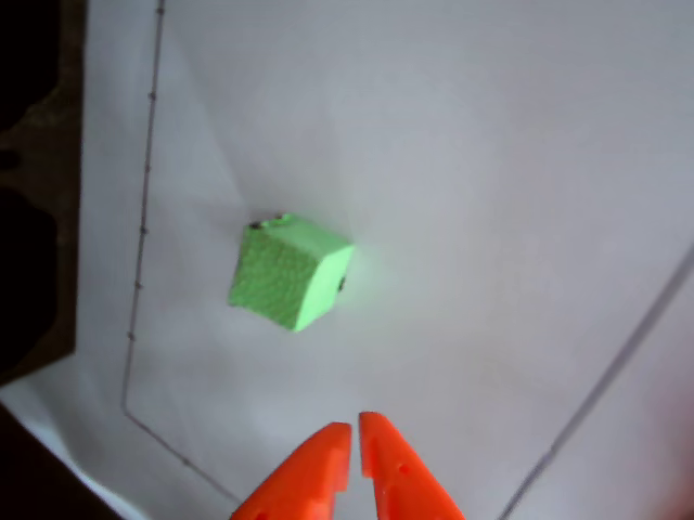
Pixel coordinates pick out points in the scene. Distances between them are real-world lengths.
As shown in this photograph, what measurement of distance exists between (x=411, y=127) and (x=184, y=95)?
4.03 inches

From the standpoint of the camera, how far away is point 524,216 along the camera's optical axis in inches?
4.97

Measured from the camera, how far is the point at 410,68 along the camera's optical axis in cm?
13.0

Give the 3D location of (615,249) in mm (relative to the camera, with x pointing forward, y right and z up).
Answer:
(118, 84, 5)

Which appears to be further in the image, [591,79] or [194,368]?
[194,368]

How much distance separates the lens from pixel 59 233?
0.20 m

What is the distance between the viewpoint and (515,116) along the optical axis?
0.12 meters

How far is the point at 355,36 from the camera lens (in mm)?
134

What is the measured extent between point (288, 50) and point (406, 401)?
147 millimetres

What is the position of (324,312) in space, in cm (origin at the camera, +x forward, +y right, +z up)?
(15.4, -0.8, -1.9)

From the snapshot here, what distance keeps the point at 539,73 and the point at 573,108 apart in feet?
0.05

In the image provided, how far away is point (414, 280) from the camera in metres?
0.14

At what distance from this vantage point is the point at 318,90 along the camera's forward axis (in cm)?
14.4

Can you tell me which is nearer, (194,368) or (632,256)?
(632,256)

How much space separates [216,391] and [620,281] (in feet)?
0.60

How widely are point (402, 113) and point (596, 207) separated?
2.76 inches

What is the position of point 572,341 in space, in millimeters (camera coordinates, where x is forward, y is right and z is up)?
(128, 77, -26)

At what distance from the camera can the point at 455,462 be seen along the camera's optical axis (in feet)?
0.51

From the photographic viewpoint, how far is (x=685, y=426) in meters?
0.12

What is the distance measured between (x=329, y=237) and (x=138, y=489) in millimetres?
222

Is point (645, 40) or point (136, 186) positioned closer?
point (645, 40)
